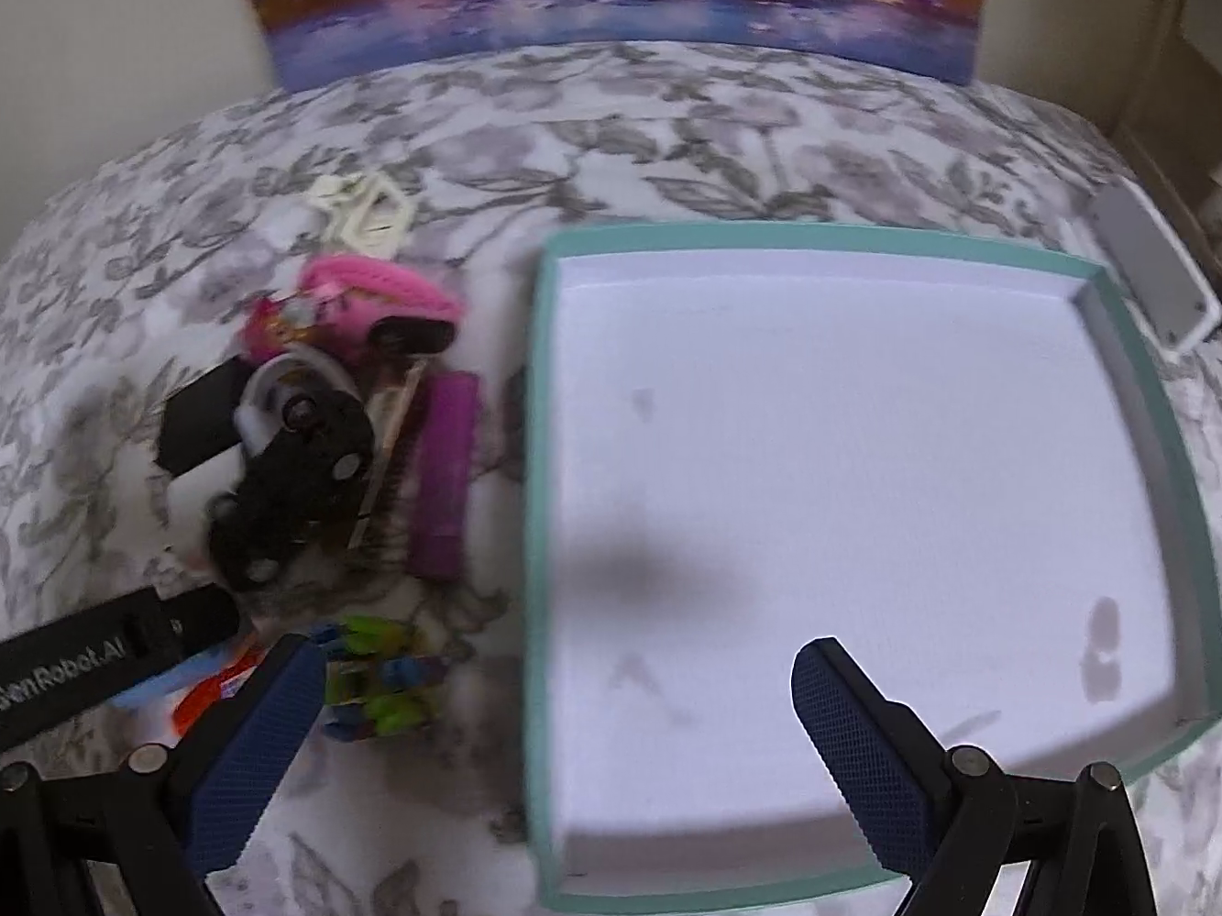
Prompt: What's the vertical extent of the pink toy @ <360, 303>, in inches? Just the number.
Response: 2.0

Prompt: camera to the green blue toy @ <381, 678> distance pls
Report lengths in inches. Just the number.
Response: 5.8

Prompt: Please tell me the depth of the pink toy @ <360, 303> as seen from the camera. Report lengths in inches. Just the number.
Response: 7.5

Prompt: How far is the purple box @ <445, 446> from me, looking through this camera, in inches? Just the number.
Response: 8.1

